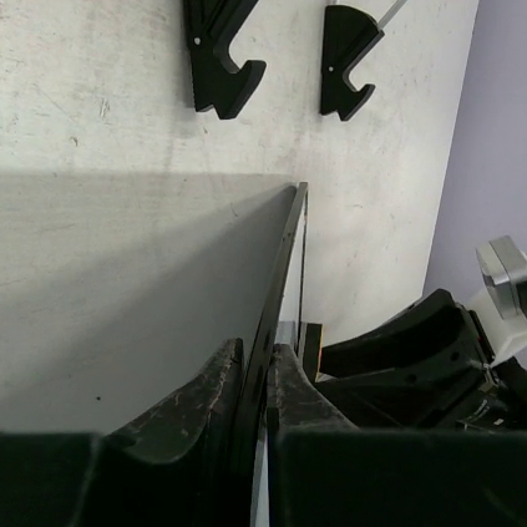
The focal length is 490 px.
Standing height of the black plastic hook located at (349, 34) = 3cm
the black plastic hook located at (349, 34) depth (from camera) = 33cm
